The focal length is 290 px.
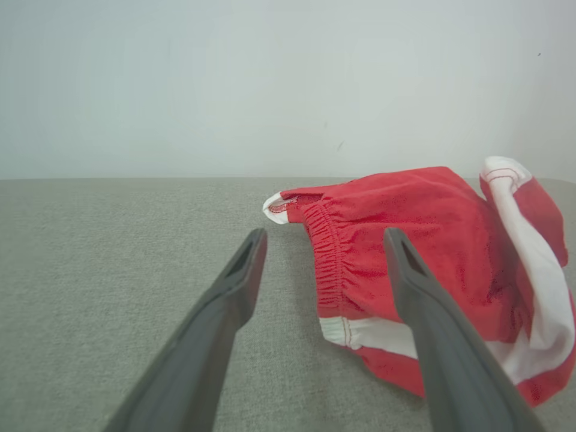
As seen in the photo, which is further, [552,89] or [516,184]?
[552,89]

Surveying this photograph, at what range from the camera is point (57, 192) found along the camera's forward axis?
1.051ft

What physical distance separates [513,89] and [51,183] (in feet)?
2.517

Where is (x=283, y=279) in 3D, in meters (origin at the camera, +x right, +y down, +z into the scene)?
(-0.003, 0.048, 0.218)

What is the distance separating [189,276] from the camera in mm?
216

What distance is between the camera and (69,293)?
0.200 metres

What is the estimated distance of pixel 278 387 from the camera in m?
0.154

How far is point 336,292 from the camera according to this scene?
0.521ft

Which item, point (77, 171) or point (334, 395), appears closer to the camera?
point (334, 395)

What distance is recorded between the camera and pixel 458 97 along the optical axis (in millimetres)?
523

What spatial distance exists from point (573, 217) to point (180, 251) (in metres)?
0.485

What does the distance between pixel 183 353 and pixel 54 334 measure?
0.529 feet

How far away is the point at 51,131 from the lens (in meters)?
0.444

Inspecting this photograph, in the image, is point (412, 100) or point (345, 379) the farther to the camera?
point (412, 100)

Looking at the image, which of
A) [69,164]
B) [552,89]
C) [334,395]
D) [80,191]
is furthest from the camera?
[552,89]

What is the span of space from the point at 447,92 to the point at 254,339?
0.555 metres

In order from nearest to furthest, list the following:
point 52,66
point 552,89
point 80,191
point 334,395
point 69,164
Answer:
1. point 334,395
2. point 80,191
3. point 52,66
4. point 69,164
5. point 552,89

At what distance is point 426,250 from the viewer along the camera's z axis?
0.163 metres

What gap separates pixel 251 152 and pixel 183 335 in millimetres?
464

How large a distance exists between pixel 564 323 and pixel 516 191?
0.078 m

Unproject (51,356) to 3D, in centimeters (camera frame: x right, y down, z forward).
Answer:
(-12.9, 7.6, 16.4)

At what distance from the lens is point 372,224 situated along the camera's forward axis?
6.80 inches

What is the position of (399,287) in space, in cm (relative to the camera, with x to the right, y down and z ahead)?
(3.3, 2.2, 8.3)
